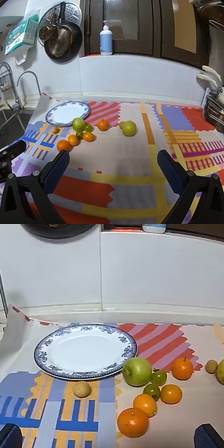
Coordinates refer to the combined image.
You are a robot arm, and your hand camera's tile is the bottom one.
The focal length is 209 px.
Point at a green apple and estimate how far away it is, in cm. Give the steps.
Location: (137, 372)
Endpoints: (122, 372), (152, 372)
Span in pixels = 152 - 122 = 30 px
Real span ≈ 5.0 cm
Depth = focal length * real span / span in pixels = 209 * 5.0 / 30 = 34.8 cm
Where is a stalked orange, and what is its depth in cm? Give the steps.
Location: (182, 368)
Endpoints: (176, 378), (188, 359)
Span in pixels = sqrt((188 - 176)^2 + (378 - 359)^2) = 22 px
Real span ≈ 4.1 cm
Depth = focal length * real span / span in pixels = 209 * 4.1 / 22 = 38.9 cm
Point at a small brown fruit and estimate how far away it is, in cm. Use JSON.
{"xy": [211, 366], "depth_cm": 37.4}
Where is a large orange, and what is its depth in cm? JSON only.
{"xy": [133, 422], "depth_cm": 26.2}
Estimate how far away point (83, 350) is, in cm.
45.0
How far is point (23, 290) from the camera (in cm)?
49.9
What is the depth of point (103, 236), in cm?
41.8
